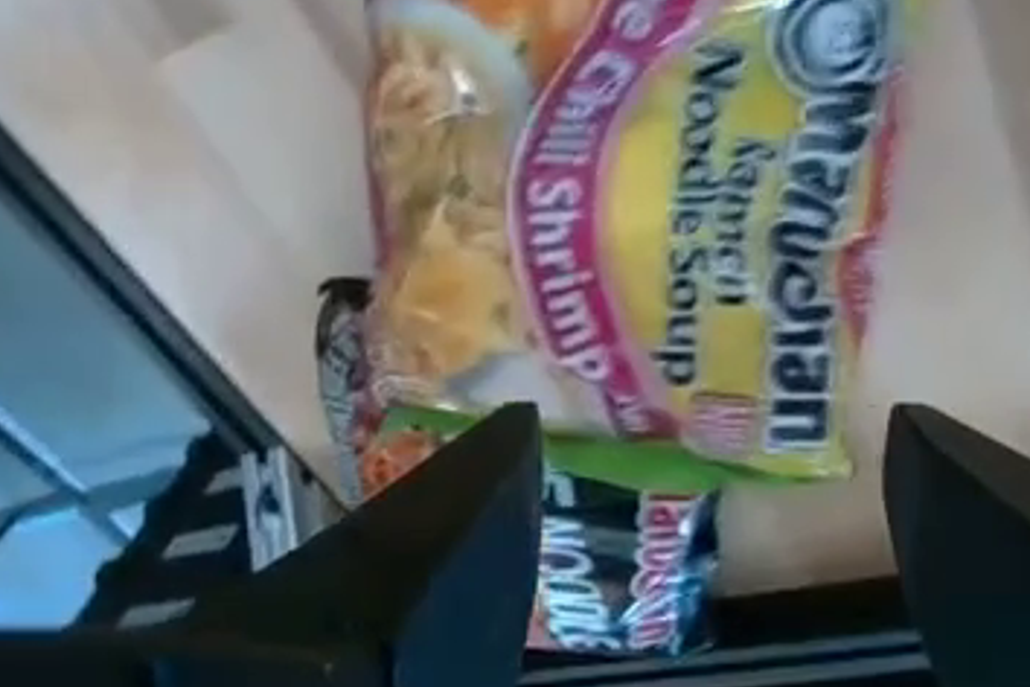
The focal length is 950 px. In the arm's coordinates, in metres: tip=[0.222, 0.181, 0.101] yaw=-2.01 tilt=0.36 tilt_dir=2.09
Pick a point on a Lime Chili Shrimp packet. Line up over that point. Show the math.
Lime Chili Shrimp packet: pixel (635, 164)
Where the gripper would land: (786, 143)
Gap right in the image: about -0.027 m
Gap up in the image: about -0.005 m
Image right, in the arm's axes = (cos(yaw), sin(yaw)) = (cos(-2.01), sin(-2.01)) = (-0.425, -0.905)
Image up, in the arm's axes = (-sin(yaw), cos(yaw)) = (0.905, -0.425)
Move = gap right * image right + gap up * image up = -0.027 * (-0.425, -0.905) + (-0.005) * (0.905, -0.425) = (0.007, 0.027) m
Goal = tip + move = (0.222, 0.181) + (0.007, 0.027) = (0.229, 0.208) m
Length of the move = sqrt(0.007^2 + 0.027^2) = 0.028 m
Lined up already (within 0.02 m)? 0.028 >= 0.02, so no
